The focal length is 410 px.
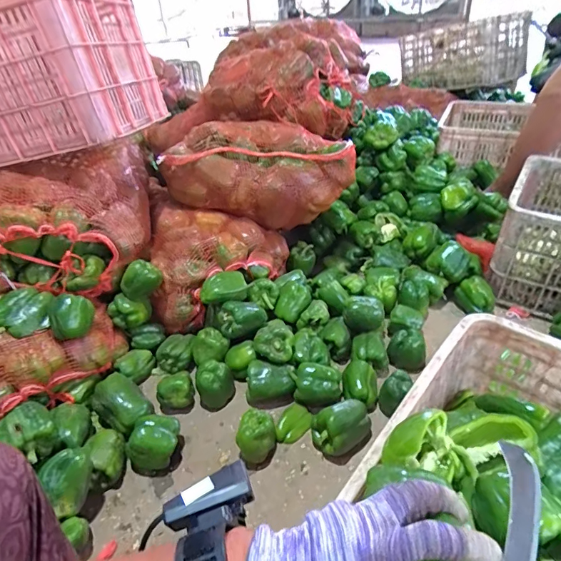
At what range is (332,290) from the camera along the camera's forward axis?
108.6 centimetres

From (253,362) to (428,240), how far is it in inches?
24.36

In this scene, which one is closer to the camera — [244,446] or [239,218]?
[244,446]

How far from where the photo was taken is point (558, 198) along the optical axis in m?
1.21

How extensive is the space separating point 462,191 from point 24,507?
125.5 centimetres

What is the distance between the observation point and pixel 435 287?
1.08 meters

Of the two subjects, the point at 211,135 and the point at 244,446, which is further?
the point at 211,135

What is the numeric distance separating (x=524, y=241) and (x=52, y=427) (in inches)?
42.81

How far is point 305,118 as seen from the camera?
1.30m

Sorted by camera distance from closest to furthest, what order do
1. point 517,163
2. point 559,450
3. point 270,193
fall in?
point 559,450 → point 270,193 → point 517,163

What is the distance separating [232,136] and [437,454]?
0.91 meters

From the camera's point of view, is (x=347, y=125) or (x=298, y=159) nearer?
(x=298, y=159)

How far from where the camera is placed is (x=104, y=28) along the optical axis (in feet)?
2.95

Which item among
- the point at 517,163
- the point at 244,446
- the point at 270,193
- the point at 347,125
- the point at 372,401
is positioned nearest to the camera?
the point at 244,446

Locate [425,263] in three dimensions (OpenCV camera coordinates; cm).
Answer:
(41.3, -4.8, 118.1)

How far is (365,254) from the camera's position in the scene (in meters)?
1.26

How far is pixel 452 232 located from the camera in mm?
1302

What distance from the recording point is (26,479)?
1.327 ft

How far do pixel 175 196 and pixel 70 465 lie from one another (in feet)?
2.07

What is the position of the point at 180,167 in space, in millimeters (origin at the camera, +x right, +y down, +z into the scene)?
(-244, -277, 1015)

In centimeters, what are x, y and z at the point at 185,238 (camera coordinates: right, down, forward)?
(-23.3, -10.3, 101.9)

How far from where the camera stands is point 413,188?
4.475 ft

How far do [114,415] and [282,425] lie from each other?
0.34 meters
